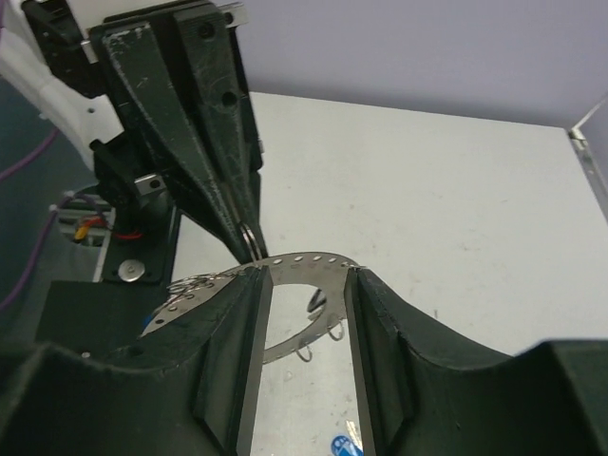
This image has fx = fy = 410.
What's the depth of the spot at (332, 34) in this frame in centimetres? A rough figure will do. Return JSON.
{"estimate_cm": 65}

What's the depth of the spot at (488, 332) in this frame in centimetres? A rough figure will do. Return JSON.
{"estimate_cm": 55}

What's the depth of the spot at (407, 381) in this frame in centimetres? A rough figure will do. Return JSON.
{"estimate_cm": 7}

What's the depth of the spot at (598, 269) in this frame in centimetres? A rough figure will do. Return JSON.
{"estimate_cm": 64}

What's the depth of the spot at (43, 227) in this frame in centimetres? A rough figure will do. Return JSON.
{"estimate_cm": 52}

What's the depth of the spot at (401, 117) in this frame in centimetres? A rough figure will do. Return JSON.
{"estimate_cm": 75}

